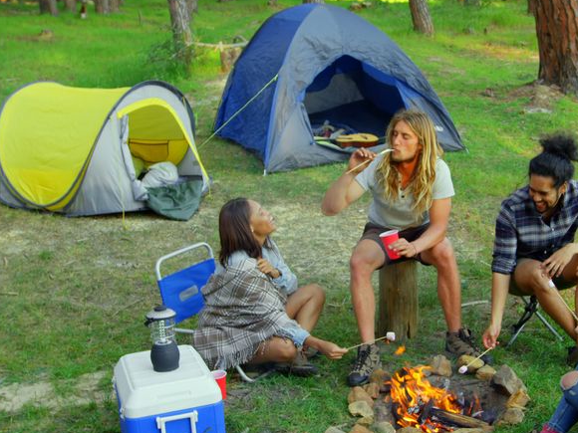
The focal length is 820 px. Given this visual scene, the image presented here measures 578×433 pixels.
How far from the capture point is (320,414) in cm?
363

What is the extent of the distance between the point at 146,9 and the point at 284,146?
18393 millimetres

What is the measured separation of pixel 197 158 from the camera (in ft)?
24.7

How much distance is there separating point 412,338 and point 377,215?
715 mm

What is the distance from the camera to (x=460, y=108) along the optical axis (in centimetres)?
1018

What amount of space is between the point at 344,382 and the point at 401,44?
11.4 metres

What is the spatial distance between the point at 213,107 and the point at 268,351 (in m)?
7.11

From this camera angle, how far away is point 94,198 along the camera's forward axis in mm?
7131

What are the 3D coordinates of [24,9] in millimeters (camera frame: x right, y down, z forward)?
(-7919, -6253, 25955)

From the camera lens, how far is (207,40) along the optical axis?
603 inches

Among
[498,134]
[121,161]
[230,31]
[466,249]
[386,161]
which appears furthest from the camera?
[230,31]

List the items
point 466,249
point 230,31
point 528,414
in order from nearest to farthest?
point 528,414, point 466,249, point 230,31

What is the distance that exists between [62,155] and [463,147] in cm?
403

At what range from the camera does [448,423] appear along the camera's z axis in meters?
3.46

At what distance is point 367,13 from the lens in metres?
20.8

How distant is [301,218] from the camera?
6.96 meters

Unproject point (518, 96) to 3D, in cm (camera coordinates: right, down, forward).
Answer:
(299, -158, 1043)

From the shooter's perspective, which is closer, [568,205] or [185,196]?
[568,205]

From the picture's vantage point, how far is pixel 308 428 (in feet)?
11.5

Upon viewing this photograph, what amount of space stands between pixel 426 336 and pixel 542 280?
0.84 meters

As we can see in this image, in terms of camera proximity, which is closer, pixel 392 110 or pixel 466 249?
pixel 466 249

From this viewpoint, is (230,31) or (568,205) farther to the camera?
(230,31)

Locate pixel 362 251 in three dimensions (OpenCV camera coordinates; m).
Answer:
(0.38, 0.18, 4.18)
